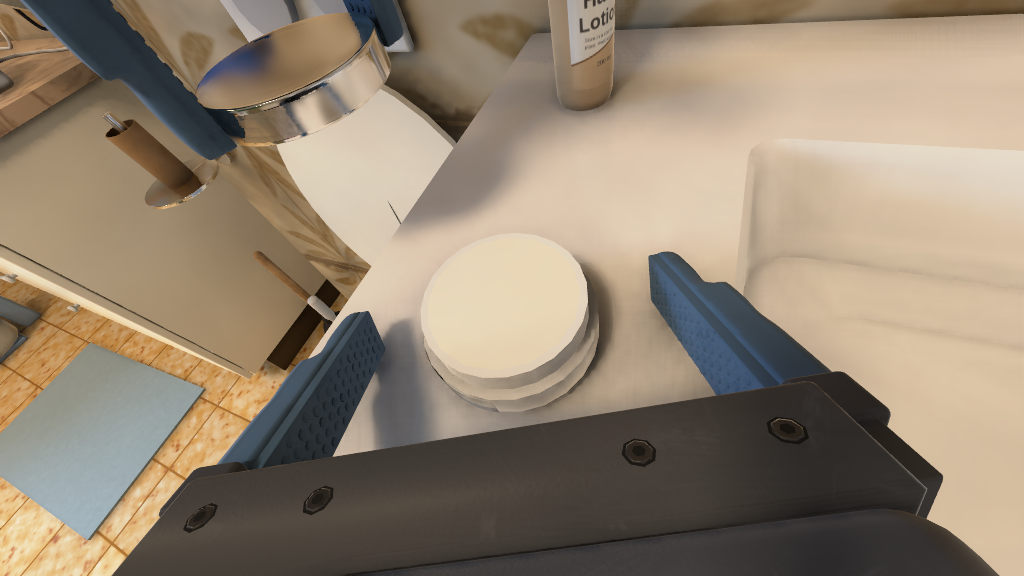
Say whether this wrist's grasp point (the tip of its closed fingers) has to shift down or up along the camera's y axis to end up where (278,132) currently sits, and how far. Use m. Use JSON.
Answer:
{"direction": "up", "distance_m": 0.058}

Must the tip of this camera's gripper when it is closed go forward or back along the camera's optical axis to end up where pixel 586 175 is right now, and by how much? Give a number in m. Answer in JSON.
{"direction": "forward", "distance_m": 0.052}

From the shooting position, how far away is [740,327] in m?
0.094

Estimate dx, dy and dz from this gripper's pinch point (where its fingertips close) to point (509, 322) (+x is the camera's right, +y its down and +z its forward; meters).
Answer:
(0.000, 0.005, -0.024)

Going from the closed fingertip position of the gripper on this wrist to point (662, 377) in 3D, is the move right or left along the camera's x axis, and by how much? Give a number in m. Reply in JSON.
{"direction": "right", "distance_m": 0.056}

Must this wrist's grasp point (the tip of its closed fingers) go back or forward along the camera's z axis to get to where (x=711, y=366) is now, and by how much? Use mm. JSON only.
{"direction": "back", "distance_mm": 51}

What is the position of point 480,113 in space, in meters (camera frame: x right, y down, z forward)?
(-0.022, -0.120, 0.261)

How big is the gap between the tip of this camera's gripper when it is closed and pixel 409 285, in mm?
59

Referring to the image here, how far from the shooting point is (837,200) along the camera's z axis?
0.654 ft

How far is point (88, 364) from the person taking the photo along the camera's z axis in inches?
56.90

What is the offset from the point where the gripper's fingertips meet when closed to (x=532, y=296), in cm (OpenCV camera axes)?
(0.8, -0.4, -2.0)

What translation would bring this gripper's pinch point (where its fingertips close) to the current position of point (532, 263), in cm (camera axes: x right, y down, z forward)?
(0.9, -1.6, -1.1)

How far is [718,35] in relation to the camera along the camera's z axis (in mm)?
258

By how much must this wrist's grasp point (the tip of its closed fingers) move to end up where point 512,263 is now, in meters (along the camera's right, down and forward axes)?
(0.001, -0.016, -0.009)

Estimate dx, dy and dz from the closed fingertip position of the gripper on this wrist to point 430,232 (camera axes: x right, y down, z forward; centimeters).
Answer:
(-4.2, -3.7, 5.1)

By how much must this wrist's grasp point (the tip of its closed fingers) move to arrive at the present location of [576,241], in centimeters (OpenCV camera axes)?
(3.2, -2.9, 2.8)

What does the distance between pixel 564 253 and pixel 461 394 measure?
6.3 cm

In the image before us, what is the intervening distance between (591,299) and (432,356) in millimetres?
63

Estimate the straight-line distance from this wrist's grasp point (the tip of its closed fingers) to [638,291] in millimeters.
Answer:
55

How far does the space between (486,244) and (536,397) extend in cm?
6.2
